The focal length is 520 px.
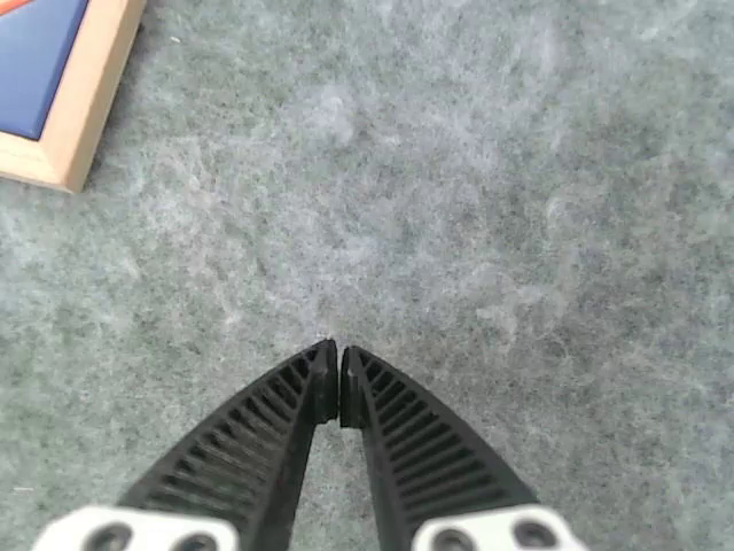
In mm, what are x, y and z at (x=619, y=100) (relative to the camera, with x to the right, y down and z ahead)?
(70, -51, 150)

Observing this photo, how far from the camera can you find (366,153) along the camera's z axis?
145 millimetres

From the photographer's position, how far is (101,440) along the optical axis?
5.15 inches

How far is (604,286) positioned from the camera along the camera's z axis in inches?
5.67

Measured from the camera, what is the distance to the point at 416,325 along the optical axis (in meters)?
0.139

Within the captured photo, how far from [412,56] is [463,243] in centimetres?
5.6

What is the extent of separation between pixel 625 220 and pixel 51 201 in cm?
15.7

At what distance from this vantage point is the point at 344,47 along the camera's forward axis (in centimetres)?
14.7

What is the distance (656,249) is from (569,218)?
0.026 m

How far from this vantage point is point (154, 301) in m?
0.136

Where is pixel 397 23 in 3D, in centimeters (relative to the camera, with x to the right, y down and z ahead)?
(0.5, -7.2, 14.9)

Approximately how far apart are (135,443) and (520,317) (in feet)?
0.345

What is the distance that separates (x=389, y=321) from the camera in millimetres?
139

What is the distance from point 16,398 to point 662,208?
18.0cm

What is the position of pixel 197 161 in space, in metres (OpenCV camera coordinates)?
(-0.049, -0.031, 0.141)

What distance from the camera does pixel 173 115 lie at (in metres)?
0.142

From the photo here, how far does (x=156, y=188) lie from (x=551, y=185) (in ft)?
0.356

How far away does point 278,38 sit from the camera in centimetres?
14.6
